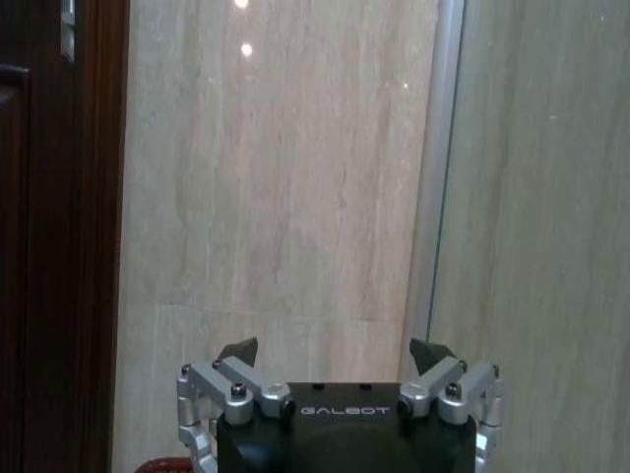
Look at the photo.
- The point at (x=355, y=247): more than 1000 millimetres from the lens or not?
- No.
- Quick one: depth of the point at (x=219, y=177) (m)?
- 0.521 metres.
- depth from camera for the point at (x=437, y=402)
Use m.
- The camera is 0.138 metres from the point at (x=437, y=402).
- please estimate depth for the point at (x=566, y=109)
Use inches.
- That's 13.9 inches.
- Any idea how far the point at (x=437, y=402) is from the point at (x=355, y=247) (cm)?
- The distance is about 43.9 centimetres.
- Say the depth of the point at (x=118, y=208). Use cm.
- Looks like 48.7 centimetres.
